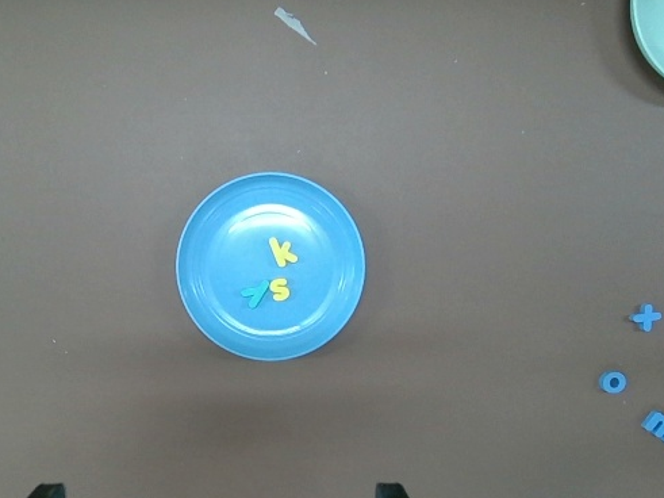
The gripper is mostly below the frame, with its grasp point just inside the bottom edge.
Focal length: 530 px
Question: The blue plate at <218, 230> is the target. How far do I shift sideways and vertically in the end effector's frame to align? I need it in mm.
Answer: left by 30, up by 98

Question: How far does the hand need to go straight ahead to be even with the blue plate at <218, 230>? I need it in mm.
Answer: 406

